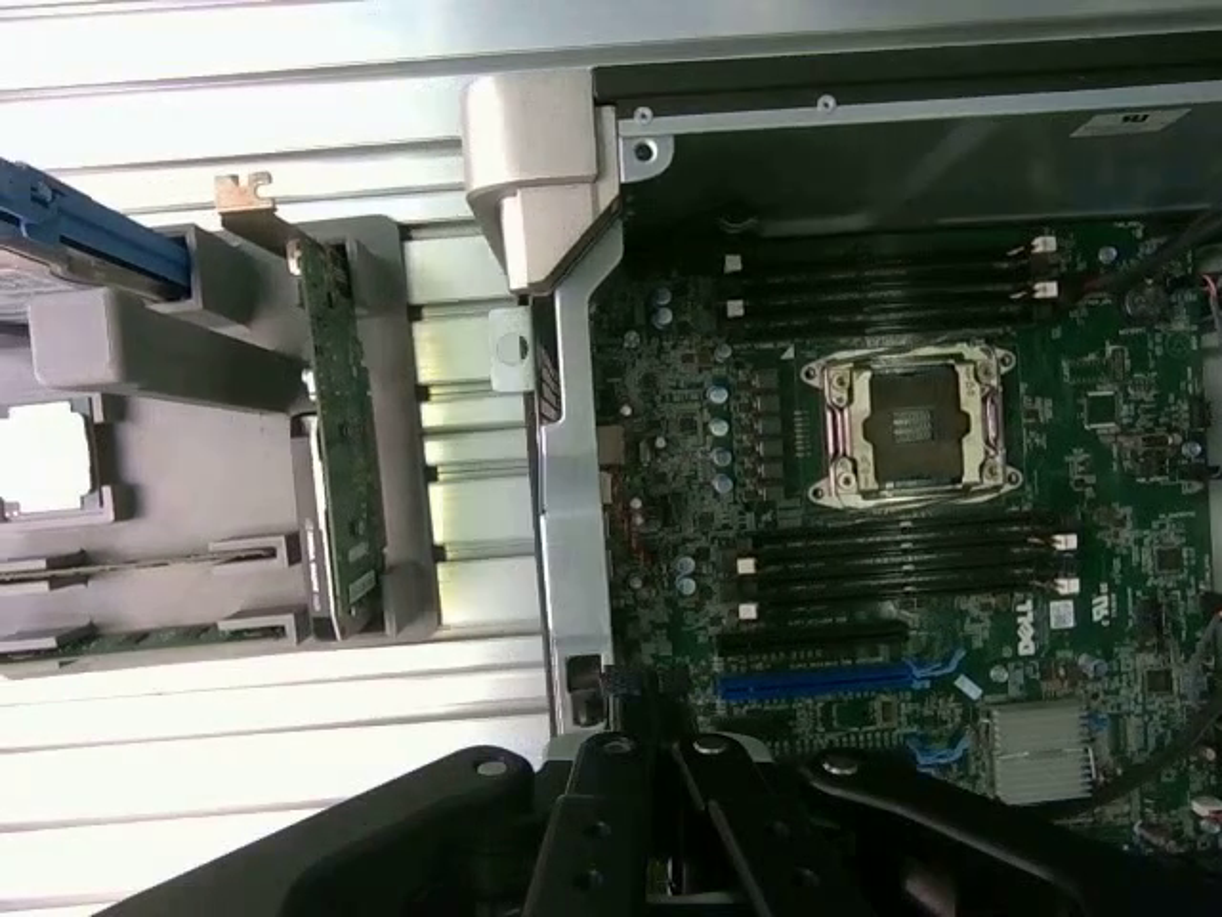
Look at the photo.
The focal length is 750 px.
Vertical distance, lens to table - 37.0 centimeters
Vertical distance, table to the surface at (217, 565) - 2.2 centimeters
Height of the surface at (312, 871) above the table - 29.4 centimeters
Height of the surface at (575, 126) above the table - 16.9 centimeters
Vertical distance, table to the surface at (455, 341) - 0.0 centimeters
